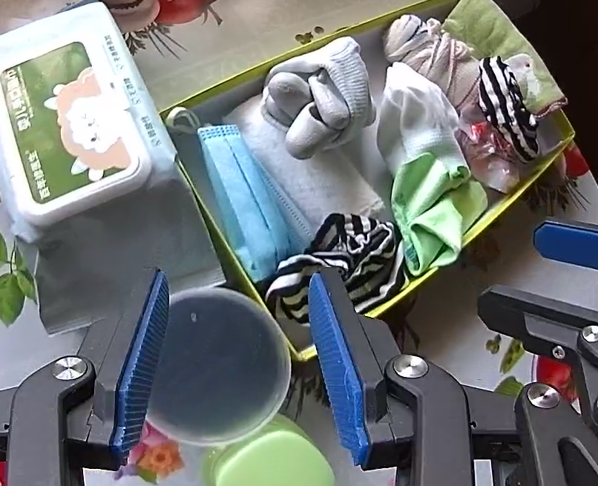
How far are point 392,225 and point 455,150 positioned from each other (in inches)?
2.58

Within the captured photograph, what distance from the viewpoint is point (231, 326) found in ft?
0.64

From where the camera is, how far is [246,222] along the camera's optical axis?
227 mm

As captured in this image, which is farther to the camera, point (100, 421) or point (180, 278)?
point (180, 278)

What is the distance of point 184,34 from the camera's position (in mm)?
285

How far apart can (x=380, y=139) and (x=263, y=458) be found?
195 mm

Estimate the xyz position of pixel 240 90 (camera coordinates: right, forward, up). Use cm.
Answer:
(-3.4, 25.7, 8.9)

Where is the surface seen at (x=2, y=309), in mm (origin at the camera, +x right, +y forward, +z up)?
(-164, 217, -45)

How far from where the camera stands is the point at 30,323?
8.69 inches

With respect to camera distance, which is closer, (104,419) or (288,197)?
(104,419)

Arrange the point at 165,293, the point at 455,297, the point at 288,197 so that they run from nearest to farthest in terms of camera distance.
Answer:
the point at 165,293 → the point at 288,197 → the point at 455,297

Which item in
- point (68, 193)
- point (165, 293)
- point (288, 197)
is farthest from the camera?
point (288, 197)

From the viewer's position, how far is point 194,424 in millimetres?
182

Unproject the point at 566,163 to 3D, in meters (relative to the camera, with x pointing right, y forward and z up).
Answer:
(0.239, 0.349, 0.058)

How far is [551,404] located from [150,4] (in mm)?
331

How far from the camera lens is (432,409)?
0.08m

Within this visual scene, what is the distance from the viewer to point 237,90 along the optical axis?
0.838 ft

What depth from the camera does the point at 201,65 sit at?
0.28 meters

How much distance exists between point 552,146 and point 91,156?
1.134 feet

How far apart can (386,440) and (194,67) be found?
0.27 metres

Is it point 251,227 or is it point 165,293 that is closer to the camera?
point 165,293

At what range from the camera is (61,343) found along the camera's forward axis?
224mm

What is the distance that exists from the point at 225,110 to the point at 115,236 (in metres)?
0.11
